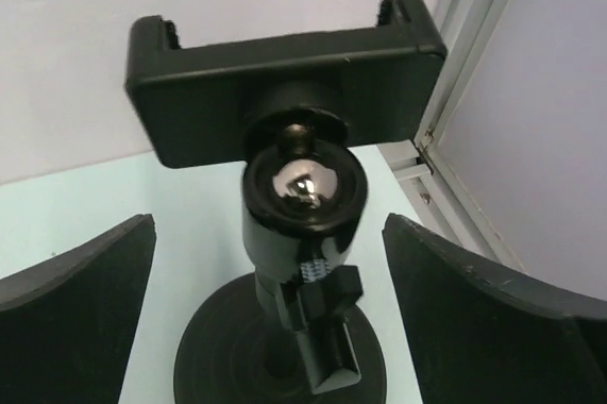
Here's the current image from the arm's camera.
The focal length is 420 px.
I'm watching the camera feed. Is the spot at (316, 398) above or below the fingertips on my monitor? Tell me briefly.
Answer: The spot at (316, 398) appears below the fingertips in the image.
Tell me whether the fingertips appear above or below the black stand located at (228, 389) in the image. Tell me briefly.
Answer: In the image, the fingertips are above the black stand located at (228, 389).
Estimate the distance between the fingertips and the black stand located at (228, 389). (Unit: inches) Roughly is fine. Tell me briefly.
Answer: About 4 in straight-line.
